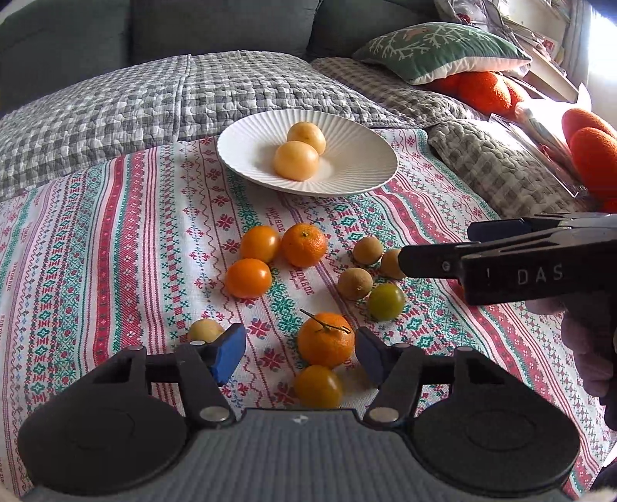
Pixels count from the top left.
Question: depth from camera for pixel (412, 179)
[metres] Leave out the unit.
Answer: 0.349

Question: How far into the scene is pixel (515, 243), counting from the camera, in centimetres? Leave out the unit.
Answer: 9.6

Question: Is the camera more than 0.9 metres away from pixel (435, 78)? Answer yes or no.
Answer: no

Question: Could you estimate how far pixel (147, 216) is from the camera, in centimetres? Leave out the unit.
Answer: 26.2

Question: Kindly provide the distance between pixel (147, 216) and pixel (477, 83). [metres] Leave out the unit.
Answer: 0.703

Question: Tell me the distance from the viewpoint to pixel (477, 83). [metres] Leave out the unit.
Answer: 0.467

